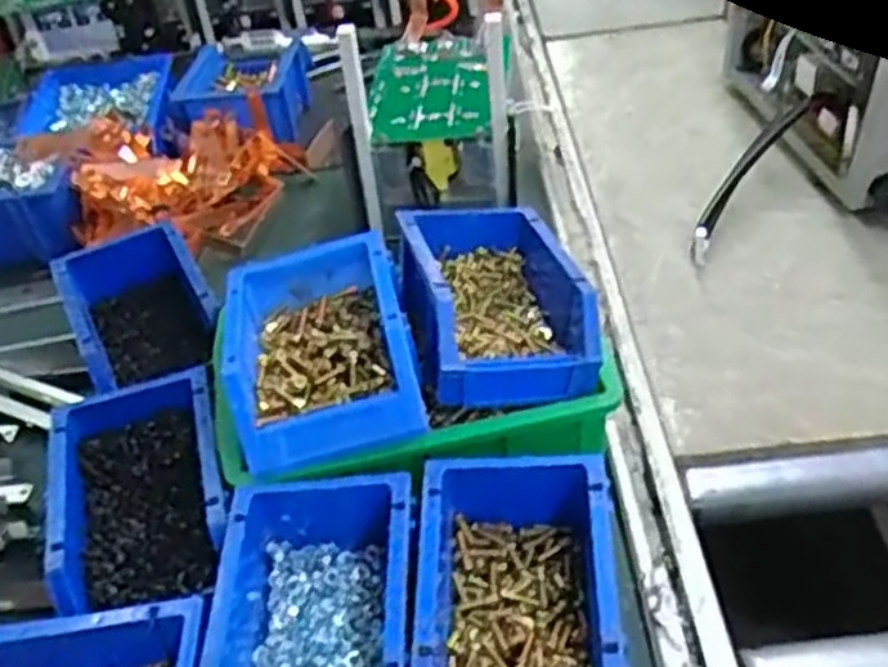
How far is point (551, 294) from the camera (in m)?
0.553
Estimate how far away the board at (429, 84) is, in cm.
72.3
